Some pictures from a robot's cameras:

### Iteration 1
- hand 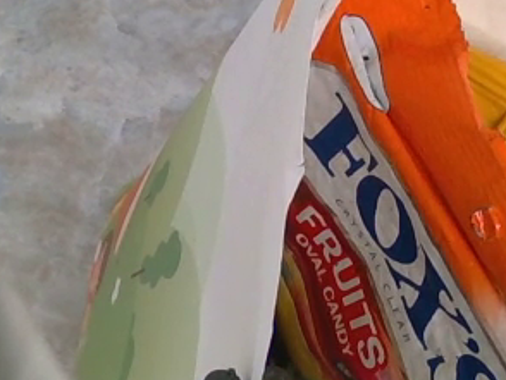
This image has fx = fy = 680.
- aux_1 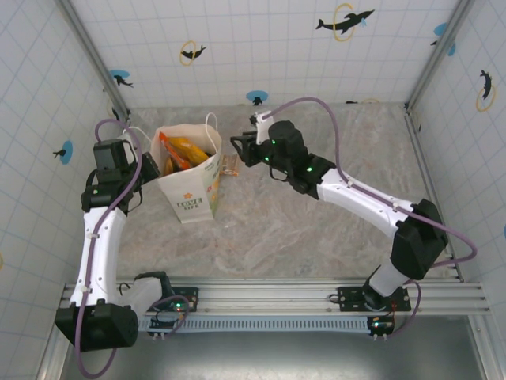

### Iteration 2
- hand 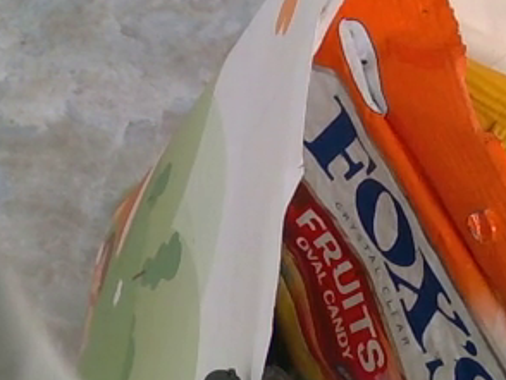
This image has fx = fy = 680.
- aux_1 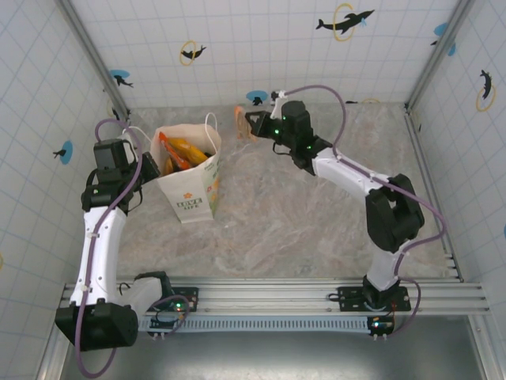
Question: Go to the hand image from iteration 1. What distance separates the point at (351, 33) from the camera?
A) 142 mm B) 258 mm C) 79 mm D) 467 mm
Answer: A)

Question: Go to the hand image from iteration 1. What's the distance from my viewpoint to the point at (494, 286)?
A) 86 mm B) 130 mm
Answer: B)

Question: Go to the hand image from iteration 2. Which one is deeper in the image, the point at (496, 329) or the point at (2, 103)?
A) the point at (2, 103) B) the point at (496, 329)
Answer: A)

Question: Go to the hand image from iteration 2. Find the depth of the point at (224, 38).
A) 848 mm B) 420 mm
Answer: B)

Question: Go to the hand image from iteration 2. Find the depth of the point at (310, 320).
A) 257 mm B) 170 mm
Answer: B)

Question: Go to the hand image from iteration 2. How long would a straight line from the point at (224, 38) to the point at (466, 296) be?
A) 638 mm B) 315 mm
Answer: B)

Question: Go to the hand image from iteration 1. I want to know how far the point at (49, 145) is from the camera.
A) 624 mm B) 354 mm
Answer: B)

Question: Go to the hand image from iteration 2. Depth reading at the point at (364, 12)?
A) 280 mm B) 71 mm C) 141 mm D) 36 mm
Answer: C)

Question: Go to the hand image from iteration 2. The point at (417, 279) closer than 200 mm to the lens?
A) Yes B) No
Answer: A)

